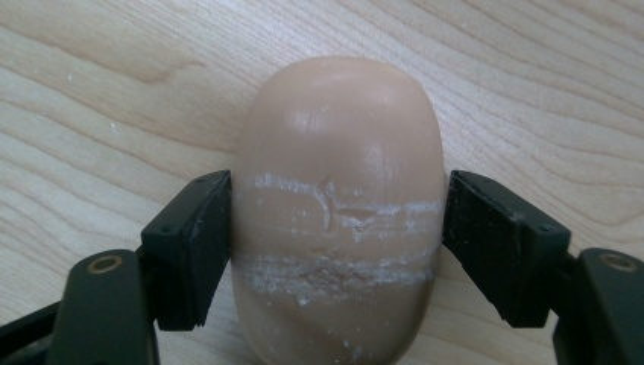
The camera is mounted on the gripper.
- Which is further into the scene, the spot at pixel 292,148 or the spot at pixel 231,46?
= spot at pixel 231,46
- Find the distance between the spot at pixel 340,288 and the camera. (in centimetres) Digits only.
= 7.4
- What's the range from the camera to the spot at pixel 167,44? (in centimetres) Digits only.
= 10.1
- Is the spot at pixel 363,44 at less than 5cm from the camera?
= no
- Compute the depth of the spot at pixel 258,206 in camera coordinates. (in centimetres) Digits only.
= 7.6
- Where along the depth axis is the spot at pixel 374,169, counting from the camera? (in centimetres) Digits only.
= 7.1
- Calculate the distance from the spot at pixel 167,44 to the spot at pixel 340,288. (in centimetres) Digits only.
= 8.8
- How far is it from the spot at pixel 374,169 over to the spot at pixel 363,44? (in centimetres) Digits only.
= 4.9
